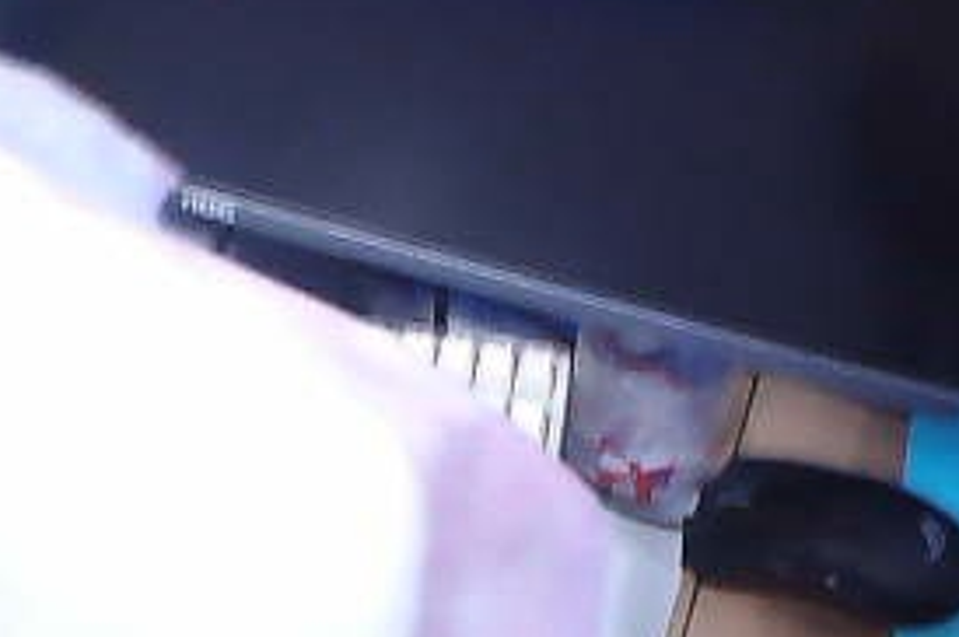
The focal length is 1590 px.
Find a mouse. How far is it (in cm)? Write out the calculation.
Position in the image: (792, 530)
Opposite edges: (822, 600), (852, 474)
Size in the image = √((852 - 822)² + (600 - 474)²) = 130 px
Physical size ≈ 5.4 cm
Depth = focal length · physical size / size in the image = 1590 · 5.4 / 130 = 66.0 cm
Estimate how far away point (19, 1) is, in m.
0.622
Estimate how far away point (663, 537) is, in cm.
75.9
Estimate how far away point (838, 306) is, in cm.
58.7
